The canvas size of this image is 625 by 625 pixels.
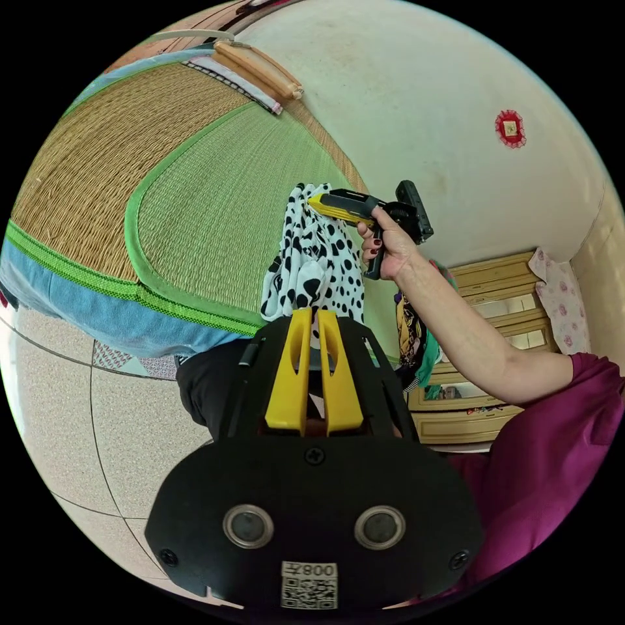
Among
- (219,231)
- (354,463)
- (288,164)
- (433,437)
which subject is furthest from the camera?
(433,437)

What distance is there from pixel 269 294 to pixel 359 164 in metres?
1.255

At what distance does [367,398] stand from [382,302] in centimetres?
84.5

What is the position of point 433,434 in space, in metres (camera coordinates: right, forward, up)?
(1.354, 1.595, -1.333)

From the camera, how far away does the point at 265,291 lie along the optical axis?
10.54 inches

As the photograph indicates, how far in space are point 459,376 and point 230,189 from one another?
7.793ft

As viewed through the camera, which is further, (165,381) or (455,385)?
(455,385)

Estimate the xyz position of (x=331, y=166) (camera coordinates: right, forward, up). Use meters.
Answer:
(0.067, 0.638, 0.668)

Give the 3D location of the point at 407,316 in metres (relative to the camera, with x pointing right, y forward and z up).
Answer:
(0.588, 1.093, 0.013)

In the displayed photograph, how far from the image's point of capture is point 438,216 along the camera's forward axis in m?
1.249

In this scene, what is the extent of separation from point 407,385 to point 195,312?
4.060 ft

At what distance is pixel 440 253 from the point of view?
1729 mm

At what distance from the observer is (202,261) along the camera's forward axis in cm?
19.7

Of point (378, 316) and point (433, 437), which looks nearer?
point (378, 316)

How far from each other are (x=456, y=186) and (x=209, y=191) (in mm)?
1637

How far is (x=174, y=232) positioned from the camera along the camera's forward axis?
0.168 metres

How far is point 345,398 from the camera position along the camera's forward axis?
0.070 m

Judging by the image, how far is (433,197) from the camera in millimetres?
1082

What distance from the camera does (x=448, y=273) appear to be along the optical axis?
1497mm

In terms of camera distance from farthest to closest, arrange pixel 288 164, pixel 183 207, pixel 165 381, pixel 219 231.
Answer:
1. pixel 165 381
2. pixel 288 164
3. pixel 219 231
4. pixel 183 207

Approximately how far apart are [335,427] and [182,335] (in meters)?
0.222

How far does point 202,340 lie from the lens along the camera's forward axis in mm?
221

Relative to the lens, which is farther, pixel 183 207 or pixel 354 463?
pixel 183 207
